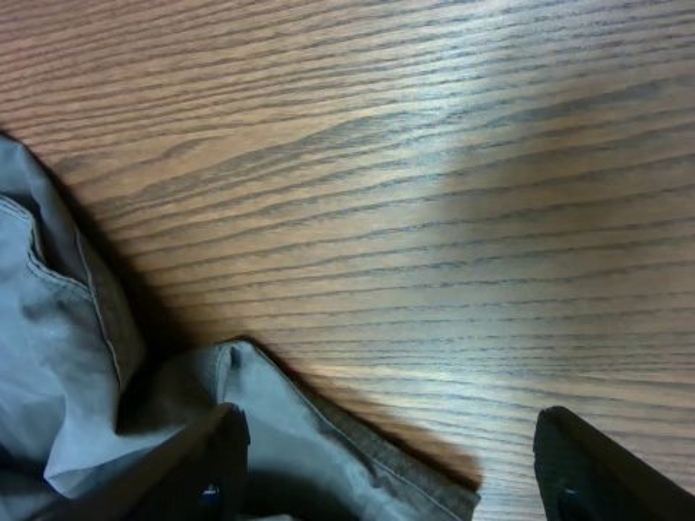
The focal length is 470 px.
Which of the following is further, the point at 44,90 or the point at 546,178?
the point at 44,90

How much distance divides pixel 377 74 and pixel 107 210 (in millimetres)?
162

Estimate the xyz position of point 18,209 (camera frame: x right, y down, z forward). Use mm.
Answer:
(-172, -27, 261)

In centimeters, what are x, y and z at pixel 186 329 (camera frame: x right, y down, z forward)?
(-8.9, 3.8, 27.0)

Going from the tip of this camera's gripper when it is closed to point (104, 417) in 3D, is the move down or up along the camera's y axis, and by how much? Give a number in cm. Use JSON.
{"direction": "down", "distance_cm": 3.3}

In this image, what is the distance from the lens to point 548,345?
0.653 feet

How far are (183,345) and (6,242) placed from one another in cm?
11.3

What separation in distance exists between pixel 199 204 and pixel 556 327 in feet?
0.576

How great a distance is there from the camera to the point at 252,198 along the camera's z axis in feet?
0.733

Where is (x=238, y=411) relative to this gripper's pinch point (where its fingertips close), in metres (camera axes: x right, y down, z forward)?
(-0.030, -0.005, 0.000)

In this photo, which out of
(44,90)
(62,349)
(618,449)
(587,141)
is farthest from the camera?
(44,90)

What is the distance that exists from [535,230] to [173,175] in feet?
0.556

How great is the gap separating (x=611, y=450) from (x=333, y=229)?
0.524 feet

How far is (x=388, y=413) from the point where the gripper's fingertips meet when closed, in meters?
0.156

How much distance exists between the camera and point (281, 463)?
27.1 centimetres

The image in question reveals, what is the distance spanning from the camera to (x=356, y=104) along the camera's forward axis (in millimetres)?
190

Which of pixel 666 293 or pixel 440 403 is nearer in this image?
pixel 666 293

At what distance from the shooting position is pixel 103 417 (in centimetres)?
21.1

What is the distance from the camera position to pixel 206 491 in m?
0.081

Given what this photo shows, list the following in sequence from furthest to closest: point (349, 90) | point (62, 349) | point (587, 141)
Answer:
point (62, 349) > point (349, 90) > point (587, 141)

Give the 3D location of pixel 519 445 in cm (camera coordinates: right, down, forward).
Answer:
(8.4, 9.1, 22.3)

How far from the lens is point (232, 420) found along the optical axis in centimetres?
9.1

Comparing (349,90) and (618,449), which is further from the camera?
(349,90)

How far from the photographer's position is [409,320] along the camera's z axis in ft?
0.717

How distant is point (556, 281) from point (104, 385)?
0.659 feet

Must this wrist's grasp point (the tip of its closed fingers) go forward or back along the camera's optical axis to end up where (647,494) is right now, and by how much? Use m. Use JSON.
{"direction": "back", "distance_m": 0.038}

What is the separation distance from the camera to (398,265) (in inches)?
8.27
